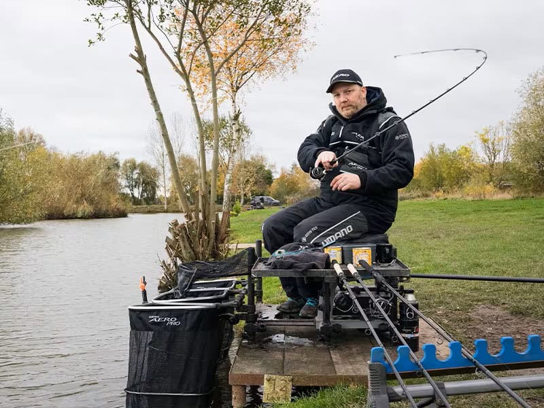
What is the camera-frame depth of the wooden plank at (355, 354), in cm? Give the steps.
Opposite edges: (358, 332), (358, 384)
True size across the view ~ 34.5 cm
Size in pixels = 384 - 332 = 52 px
Focal length ~ 570 px
Distance = focal length * true size / size in pixels = 570 * 34.5 / 52 = 378.2 cm
